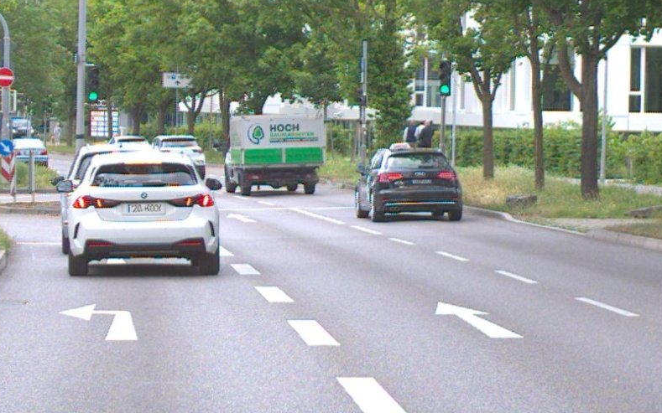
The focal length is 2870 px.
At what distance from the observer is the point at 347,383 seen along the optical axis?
19.0 m

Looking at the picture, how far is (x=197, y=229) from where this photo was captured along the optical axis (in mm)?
33458

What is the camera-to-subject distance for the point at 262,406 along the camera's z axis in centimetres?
1730

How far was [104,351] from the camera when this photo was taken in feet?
71.2

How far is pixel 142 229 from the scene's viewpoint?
33430 mm
